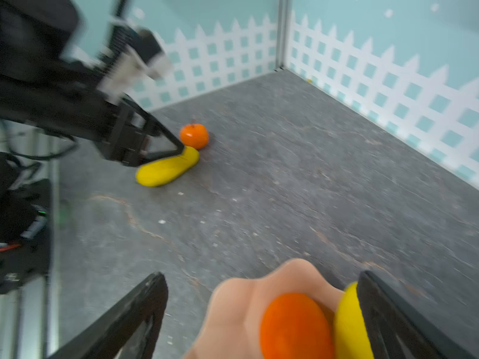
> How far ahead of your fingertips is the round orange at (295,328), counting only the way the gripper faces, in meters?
0.049 m
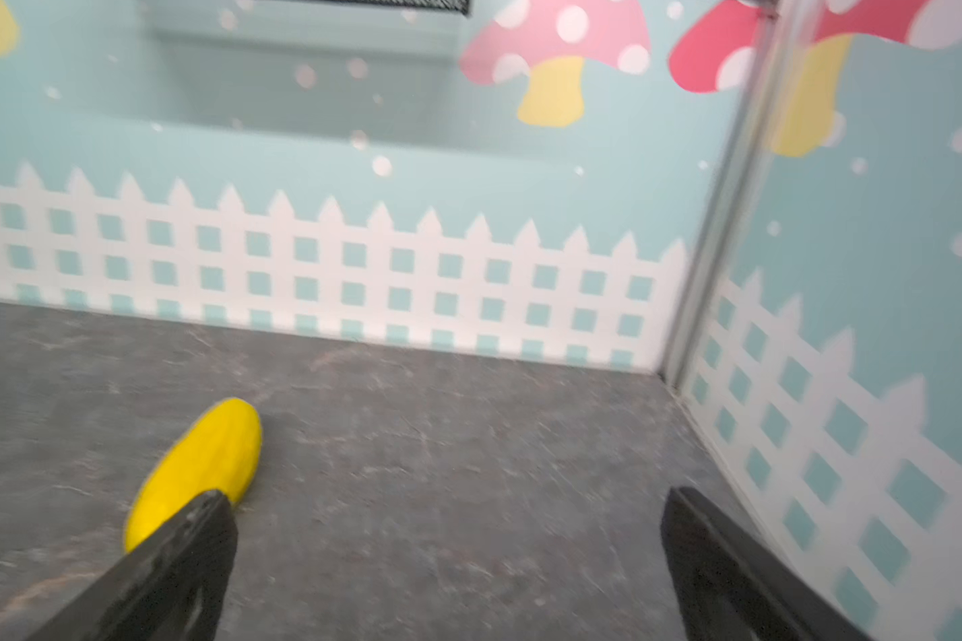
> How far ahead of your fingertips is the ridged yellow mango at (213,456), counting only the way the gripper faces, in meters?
0.169 m
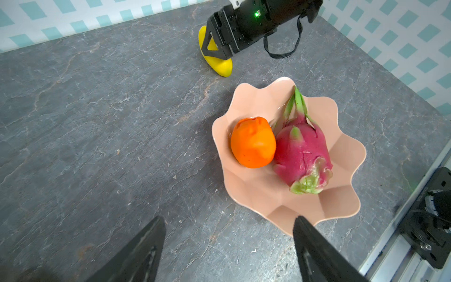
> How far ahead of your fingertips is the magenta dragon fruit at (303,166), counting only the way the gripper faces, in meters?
0.116 m
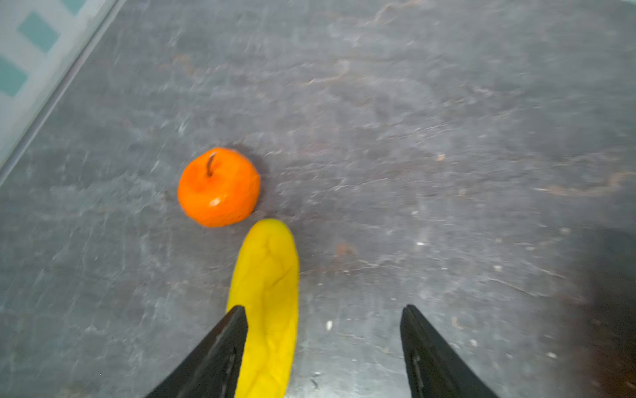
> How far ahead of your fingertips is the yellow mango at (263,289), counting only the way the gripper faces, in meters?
0.044 m
